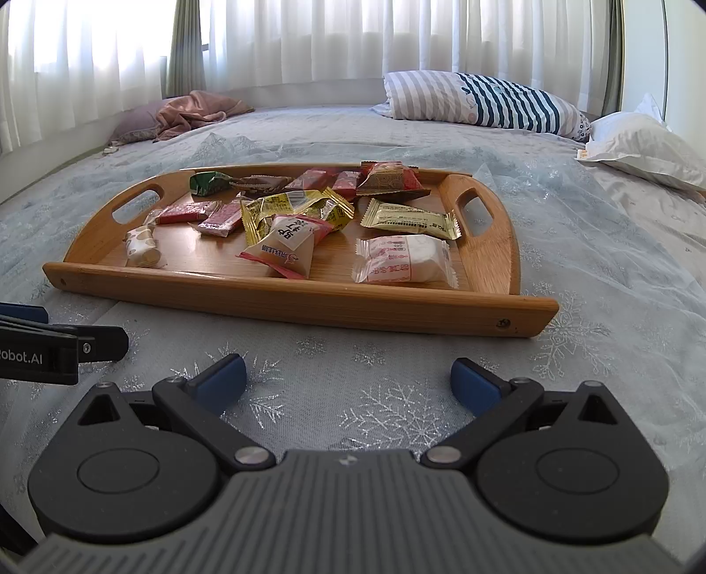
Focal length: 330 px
- For this photo, is the spot at pixel (x=114, y=346) or the spot at pixel (x=420, y=445) closer to the camera?
- The spot at pixel (x=420, y=445).
- Which of the spot at pixel (x=427, y=155) or the spot at pixel (x=587, y=372) is the shorter distance from the camera?
- The spot at pixel (x=587, y=372).
- The spot at pixel (x=483, y=35) is how far from the camera?
- 119.4 cm.
- Now find how far the spot at pixel (x=420, y=445) is from the spot at pixel (x=402, y=88).
- 121.2 cm.
- Judging by depth only, is the spot at pixel (x=402, y=88) nearer to the viewer than the spot at pixel (x=461, y=202)?
- No.
